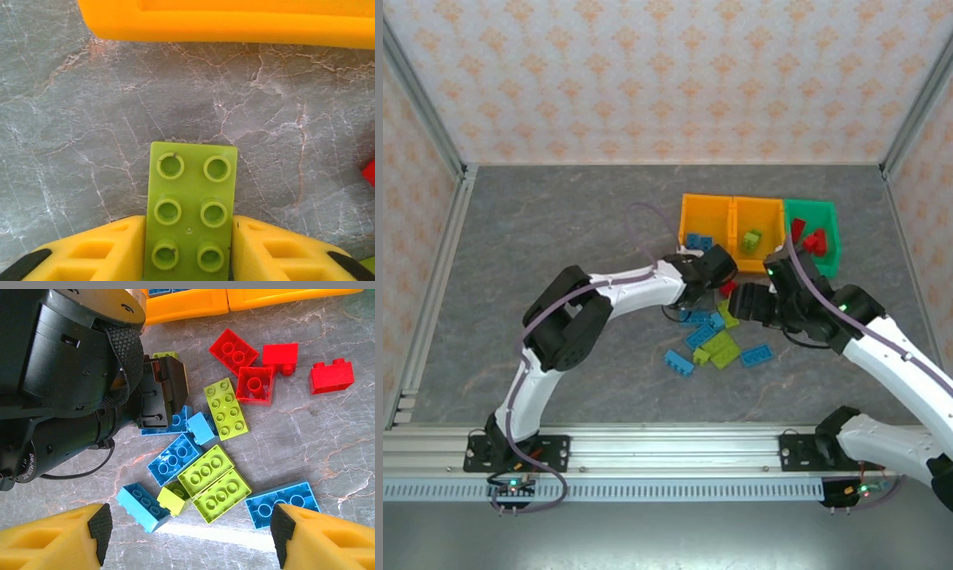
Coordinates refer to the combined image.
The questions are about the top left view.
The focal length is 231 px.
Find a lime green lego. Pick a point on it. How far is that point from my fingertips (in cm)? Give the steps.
Where the fingertips would meet: at (187, 226), depth ≈ 9.4 cm
Lime green lego: at (193, 213), depth ≈ 8.4 cm
Ahead = object depth - fingertip depth = 8.4 - 9.4 = -1.0 cm
Right of the fingertips ≈ 0.2 cm
Down from the fingertips ≈ -0.8 cm
Distance = √(ahead² + right² + down²) = √((-1.0)² + 0.2² + (-0.8)²) = 1.3 cm
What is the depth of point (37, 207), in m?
0.093
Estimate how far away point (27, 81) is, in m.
0.091
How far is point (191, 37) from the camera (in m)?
0.065
